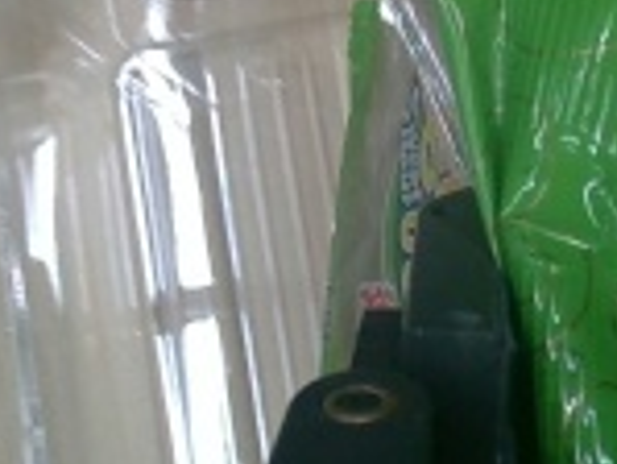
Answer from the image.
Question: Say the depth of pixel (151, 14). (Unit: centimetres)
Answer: The depth is 29.8 cm.

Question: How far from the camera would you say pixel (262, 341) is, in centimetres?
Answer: Maybe 28.3 cm.

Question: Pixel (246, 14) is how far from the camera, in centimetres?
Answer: That's 29.1 cm.

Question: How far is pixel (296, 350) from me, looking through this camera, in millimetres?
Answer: Roughly 280 mm.

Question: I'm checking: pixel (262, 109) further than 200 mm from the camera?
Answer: yes

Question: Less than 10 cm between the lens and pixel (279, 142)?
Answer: no

